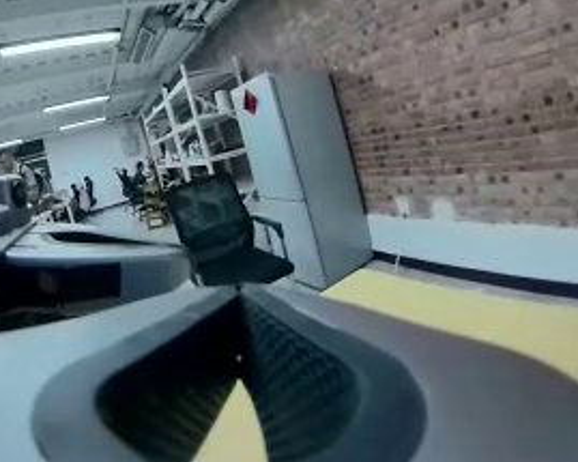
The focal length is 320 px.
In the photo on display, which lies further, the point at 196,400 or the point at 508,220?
the point at 508,220

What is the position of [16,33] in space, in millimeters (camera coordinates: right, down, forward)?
(-2730, -1779, 2125)

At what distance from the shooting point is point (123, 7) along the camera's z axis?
2.14 m

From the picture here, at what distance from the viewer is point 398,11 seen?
4.927ft

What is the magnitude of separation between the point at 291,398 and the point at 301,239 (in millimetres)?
2125

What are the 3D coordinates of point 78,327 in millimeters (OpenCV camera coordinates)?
(-55, 30, 81)

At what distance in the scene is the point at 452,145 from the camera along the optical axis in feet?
5.52

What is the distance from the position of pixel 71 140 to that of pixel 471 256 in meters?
5.25

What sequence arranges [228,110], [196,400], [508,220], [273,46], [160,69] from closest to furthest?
[196,400] < [508,220] < [273,46] < [228,110] < [160,69]

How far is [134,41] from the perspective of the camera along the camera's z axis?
10.629ft

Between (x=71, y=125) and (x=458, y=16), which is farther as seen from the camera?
(x=71, y=125)

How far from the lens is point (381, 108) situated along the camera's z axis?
1931 millimetres

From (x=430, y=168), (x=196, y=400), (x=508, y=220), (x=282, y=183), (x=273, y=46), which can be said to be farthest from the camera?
(x=273, y=46)

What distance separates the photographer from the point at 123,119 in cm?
461.1

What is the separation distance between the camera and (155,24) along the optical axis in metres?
2.72

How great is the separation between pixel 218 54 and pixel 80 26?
1601mm

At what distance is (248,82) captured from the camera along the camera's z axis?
1.92 meters

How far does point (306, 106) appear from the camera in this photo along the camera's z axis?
6.444 feet

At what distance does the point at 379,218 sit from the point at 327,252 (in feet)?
1.56

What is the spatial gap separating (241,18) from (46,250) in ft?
10.42

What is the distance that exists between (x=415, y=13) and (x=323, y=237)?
1450 millimetres

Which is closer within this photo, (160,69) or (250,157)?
(250,157)

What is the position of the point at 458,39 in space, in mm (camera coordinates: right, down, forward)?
(887, -885, 1355)
